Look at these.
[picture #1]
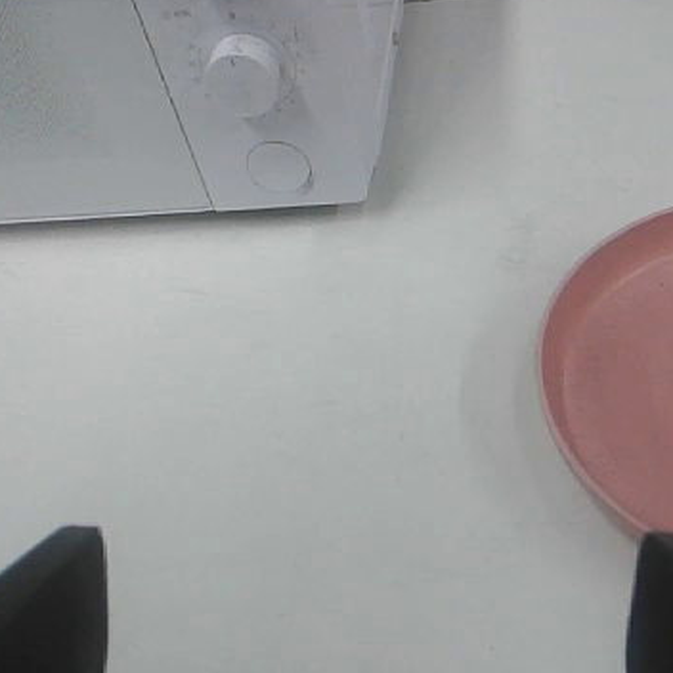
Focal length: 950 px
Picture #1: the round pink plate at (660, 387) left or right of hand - right
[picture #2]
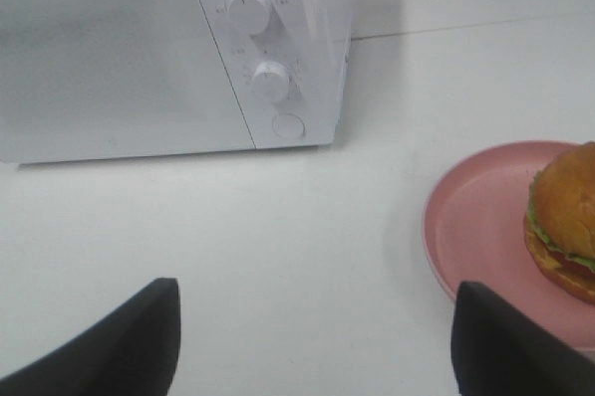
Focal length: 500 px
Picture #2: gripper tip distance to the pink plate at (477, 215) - 0.366m
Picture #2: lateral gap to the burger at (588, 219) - right: 0.190m
